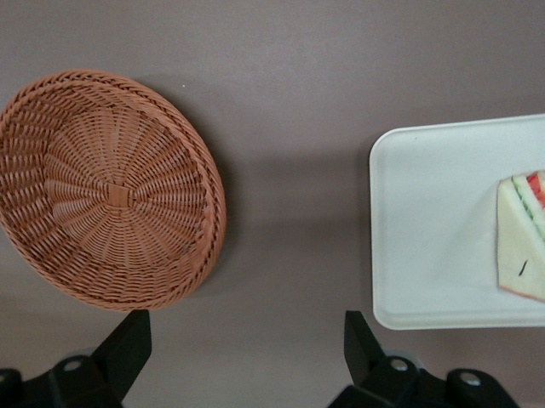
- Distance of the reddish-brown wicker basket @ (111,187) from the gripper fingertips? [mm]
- approx. 332 mm
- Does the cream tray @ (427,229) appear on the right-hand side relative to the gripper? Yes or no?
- yes
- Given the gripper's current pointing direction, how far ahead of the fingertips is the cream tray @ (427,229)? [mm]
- approx. 242 mm
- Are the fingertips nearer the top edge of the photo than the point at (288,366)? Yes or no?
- yes
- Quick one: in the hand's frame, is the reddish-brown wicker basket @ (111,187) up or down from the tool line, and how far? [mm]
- 36 mm up
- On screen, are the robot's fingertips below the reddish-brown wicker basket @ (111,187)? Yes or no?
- yes
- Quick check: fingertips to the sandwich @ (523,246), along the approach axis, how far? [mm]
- approx. 189 mm
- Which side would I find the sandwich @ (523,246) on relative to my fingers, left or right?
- right
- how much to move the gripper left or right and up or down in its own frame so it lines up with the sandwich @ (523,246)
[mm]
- 282 mm right, 21 mm down
